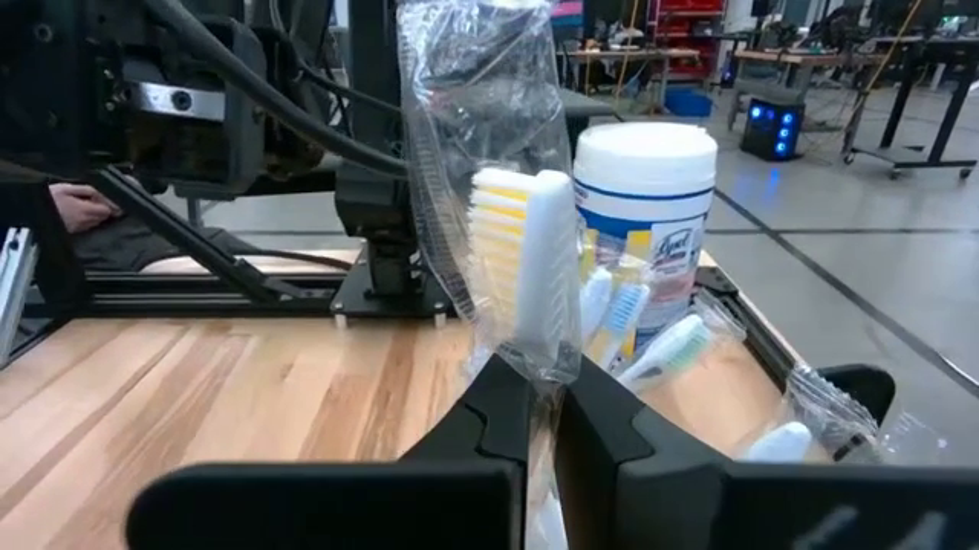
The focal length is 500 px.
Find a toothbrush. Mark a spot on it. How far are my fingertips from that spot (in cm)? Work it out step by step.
Where the fingertips would meet: pixel (537, 361), depth ≈ 10.9 cm
Toothbrush: pixel (678, 346), depth ≈ 22.7 cm
Forward = object depth - fingertip depth = 22.7 - 10.9 = 11.8 cm
Right of the fingertips ≈ 7.6 cm
Down from the fingertips ≈ 1.3 cm
Total distance = √(forward² + right² + down²) = √(11.8² + 7.6² + 1.3²) = 14.1 cm
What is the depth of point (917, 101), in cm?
455.2
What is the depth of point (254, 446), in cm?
38.1
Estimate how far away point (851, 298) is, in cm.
240.4
